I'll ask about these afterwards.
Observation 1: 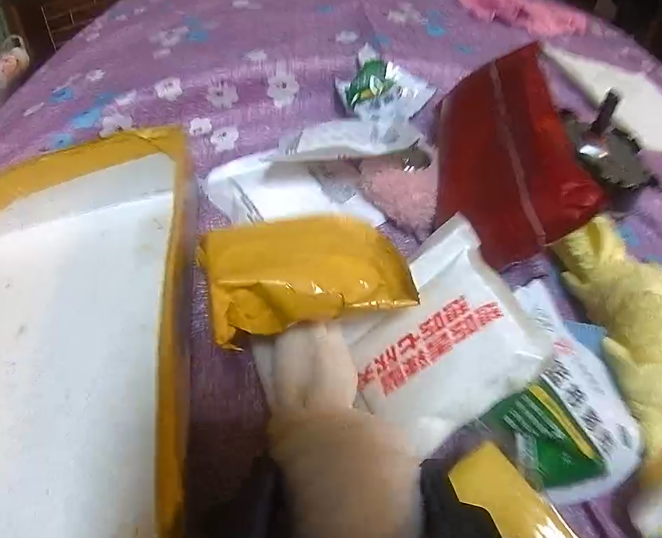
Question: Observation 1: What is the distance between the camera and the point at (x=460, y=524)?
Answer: Estimated at 0.076 m.

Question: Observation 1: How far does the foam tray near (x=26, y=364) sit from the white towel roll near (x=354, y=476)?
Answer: Estimated: 0.164 m.

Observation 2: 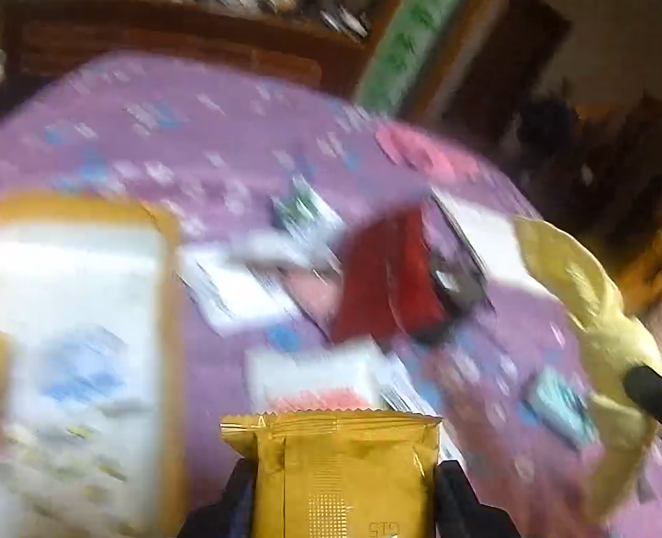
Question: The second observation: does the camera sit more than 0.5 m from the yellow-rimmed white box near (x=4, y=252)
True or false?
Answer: false

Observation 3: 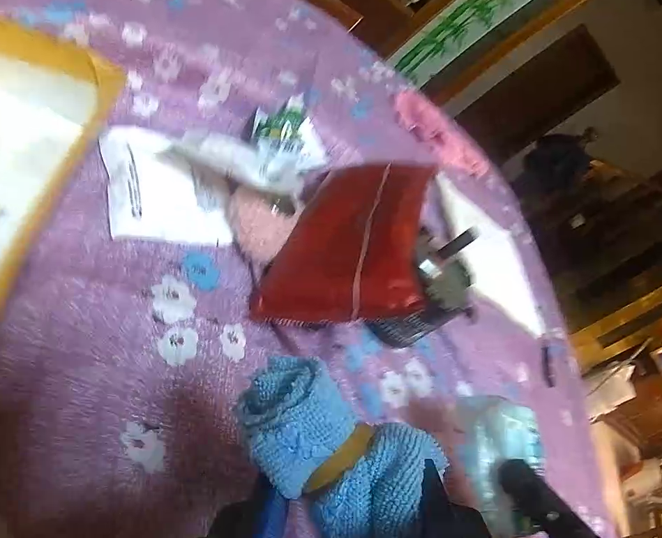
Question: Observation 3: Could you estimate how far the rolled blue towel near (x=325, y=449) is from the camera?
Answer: Depth: 0.098 m.

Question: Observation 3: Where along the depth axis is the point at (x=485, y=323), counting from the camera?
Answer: I'd say 0.396 m.

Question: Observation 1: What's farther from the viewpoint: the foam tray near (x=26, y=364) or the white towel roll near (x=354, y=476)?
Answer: Looks like the foam tray.

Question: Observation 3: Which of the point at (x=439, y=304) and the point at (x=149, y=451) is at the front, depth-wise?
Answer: The nearer one is the point at (x=149, y=451).

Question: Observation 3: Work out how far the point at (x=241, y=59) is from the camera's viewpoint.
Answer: Around 0.379 m.

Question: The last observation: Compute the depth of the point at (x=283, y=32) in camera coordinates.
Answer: About 0.497 m from the camera.

